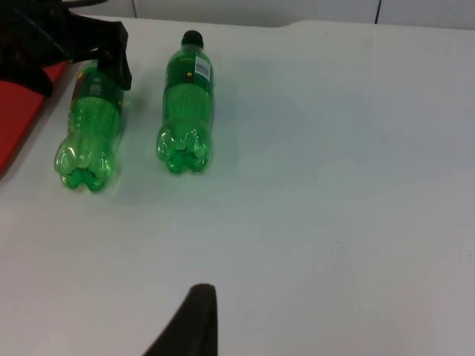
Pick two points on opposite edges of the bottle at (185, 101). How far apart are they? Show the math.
Real size ≈ 5.9 cm
Opposite edges: (163, 101), (212, 103)
Size in the image = √((212 - 163)² + (103 - 101)²) = 49 px
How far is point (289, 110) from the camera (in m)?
0.59
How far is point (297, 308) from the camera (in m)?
0.41
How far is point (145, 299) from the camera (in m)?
0.42
